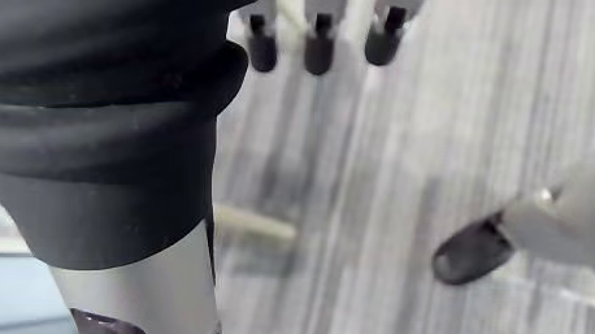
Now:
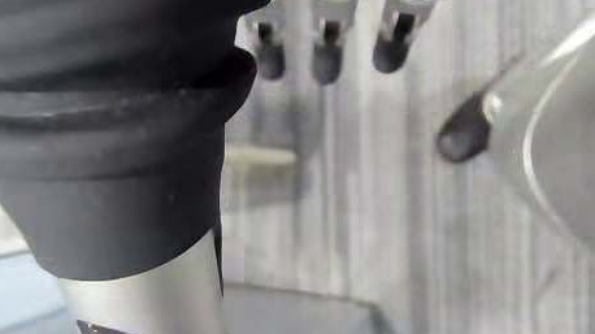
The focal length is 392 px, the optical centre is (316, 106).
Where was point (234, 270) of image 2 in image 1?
out of view
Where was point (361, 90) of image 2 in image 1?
[376, 187]
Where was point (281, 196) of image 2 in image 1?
[269, 269]
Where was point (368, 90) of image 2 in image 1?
[382, 188]
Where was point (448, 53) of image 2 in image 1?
[471, 176]
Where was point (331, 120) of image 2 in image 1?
[341, 207]
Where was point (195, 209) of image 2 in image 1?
on the gripper
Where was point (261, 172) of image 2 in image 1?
[257, 238]
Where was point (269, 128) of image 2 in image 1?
[277, 196]
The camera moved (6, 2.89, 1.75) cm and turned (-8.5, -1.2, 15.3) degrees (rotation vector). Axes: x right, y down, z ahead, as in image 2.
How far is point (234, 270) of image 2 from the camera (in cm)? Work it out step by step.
Same point in image 1: out of view, so can't triangulate
Estimated depth ≈ 73.8 cm
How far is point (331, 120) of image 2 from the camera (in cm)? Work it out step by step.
Same point in image 1: (341, 207)
Lens distortion: small
With the camera's turn undone = (341, 207) rotated by (8.5, 1.2, -15.3) degrees = (366, 137)
Shift in x = 366 - 331 = 35 px
Pixels from centre = 366 - 316 = 50 px
Depth = (focal length · move right - pixels from centre · move ahead) / shift = (392 · 6 - 50 · 1.75) / 35 = (2352 - 87.5) / 35 = 2264.5 / 35 = 64.7 cm
